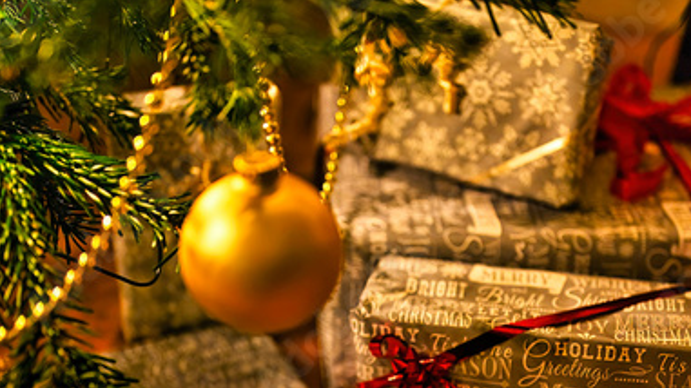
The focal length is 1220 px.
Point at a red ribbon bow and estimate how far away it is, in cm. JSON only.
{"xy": [670, 124], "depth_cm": 75.8}
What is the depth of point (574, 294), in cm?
64.0
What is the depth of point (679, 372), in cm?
61.2
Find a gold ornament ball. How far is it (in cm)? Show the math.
Position in the image: (260, 249)
Edges: (249, 155), (269, 332)
Size in pixels = sqrt((269 - 249)^2 + (332 - 155)^2) = 178 px
True size: about 6.8 cm
Distance = focal length * true size / size in pixels = 1220 * 6.8 / 178 = 46.6 cm
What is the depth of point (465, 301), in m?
0.636
